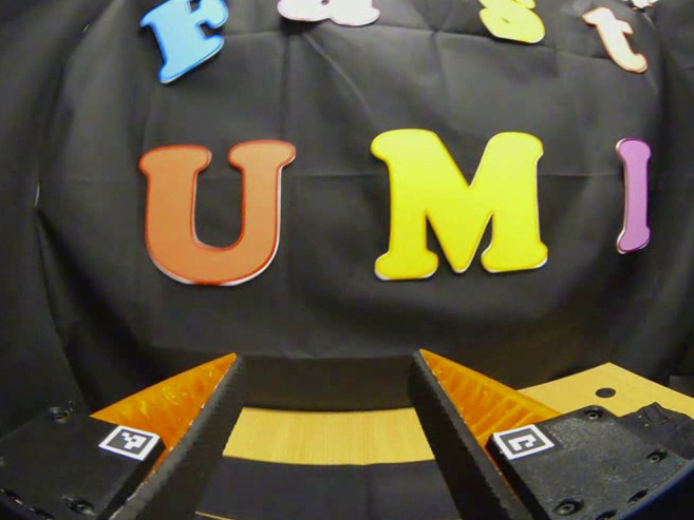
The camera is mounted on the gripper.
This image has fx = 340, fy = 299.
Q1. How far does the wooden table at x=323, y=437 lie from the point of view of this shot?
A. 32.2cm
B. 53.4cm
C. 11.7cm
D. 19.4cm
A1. B

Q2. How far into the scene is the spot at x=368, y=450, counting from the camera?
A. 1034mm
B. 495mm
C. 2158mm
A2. B

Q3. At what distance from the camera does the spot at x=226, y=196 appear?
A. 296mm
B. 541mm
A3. B

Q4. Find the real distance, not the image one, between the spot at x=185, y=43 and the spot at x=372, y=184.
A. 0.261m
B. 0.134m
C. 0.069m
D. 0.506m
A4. D

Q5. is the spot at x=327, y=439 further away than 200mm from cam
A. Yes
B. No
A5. A

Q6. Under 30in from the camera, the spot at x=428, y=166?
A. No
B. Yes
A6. B

